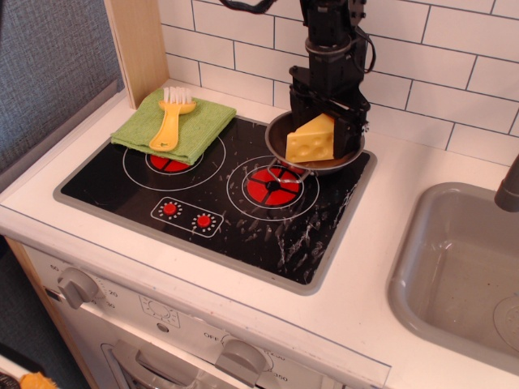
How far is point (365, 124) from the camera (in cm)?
44.8
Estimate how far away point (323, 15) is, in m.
0.409
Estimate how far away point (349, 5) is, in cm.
39.4
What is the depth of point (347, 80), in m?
0.457
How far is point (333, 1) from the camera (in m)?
0.413
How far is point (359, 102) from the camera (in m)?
0.440
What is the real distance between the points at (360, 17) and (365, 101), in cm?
7.2
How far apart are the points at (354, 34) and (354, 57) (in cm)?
2.0
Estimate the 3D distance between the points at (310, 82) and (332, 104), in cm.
3.0
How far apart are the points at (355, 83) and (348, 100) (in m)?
0.031
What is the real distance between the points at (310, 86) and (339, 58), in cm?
4.4
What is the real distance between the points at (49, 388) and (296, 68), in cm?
35.8
